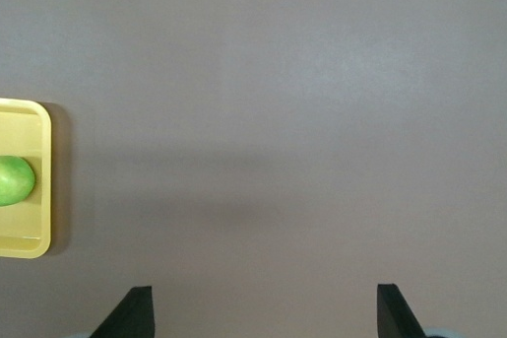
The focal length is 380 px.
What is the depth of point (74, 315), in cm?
67.4
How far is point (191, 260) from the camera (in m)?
0.662
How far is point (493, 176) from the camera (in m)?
0.644
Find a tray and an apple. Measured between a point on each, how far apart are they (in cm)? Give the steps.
Tray: at (44, 182), depth ~ 61.2 cm
Apple: at (4, 180), depth ~ 57.3 cm
Difference in the image plane ~ 3.7 cm
Depth difference = 61.2 - 57.3 = 3.9 cm
Total distance = sqrt(difference in the image plane**2 + depth difference**2) = sqrt(3.7**2 + 3.9**2) = 5.4 cm
